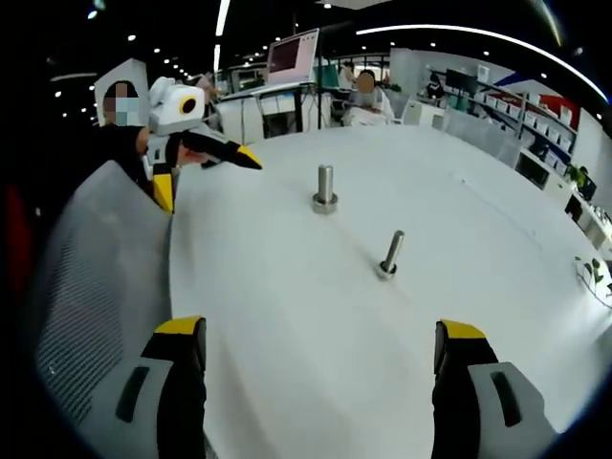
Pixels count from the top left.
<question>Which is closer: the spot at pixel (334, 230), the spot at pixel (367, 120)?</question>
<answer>The spot at pixel (334, 230).</answer>
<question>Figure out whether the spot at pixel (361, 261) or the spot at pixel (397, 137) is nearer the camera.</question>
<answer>The spot at pixel (361, 261).</answer>
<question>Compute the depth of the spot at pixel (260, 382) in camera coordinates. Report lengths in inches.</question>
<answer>5.0 inches.</answer>
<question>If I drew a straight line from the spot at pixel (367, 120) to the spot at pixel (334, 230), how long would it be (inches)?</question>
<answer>83.1 inches.</answer>
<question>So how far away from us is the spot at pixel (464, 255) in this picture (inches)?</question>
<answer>8.4 inches.</answer>
